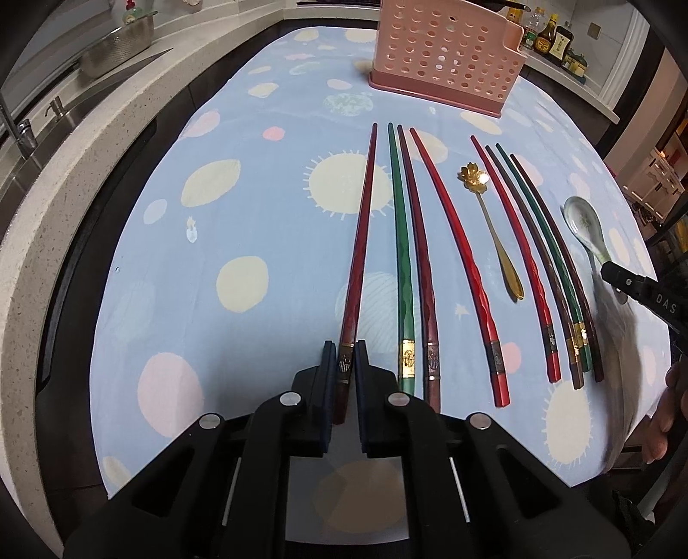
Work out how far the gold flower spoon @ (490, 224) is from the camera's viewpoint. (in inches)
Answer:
The gold flower spoon @ (490, 224) is at a depth of 7in.
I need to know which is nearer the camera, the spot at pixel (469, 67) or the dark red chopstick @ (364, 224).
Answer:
Comparing the spot at pixel (469, 67) with the dark red chopstick @ (364, 224), the nearer to the camera is the dark red chopstick @ (364, 224).
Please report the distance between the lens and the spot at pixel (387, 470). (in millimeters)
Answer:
The distance between the lens and the spot at pixel (387, 470) is 106mm.
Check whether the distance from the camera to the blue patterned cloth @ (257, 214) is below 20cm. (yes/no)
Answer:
yes
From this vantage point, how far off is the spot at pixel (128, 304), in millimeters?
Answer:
In this image, the depth of the spot at pixel (128, 304) is roughly 132mm.
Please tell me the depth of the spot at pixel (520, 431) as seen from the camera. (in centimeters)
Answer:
The spot at pixel (520, 431) is at a depth of 11cm.
